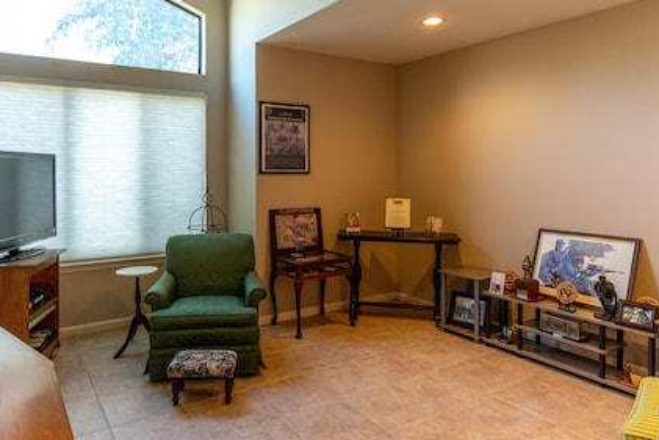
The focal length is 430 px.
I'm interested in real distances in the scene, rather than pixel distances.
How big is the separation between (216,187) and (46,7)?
2.27 m

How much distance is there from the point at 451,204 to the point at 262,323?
87.4 inches

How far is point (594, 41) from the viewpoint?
348 centimetres

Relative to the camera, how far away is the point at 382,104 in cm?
489

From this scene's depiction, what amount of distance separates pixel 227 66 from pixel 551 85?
9.80 ft

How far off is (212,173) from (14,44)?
2.08m

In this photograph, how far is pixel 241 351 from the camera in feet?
10.1

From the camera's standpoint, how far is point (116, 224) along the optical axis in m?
3.85

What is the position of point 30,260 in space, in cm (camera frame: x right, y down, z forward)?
(-199, 27, 267)

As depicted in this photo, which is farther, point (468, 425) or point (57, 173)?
point (57, 173)

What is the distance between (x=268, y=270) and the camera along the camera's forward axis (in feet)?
13.9

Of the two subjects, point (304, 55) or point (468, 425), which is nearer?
point (468, 425)

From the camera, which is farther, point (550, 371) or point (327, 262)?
point (327, 262)

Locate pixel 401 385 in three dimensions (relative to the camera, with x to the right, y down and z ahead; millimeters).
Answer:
(453, 1099, 3113)

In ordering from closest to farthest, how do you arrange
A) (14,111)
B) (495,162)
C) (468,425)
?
(468,425) → (14,111) → (495,162)

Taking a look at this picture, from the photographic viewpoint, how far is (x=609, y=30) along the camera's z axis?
3.39 metres

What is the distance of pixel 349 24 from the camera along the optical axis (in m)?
3.49

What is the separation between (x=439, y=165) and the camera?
4.64m

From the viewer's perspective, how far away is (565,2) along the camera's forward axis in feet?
10.6

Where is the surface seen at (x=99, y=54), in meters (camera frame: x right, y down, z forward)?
(-2.12, -1.53, 3.63)

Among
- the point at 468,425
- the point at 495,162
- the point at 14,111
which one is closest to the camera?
the point at 468,425

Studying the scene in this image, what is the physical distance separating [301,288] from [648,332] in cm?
251

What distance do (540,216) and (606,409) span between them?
1494 millimetres
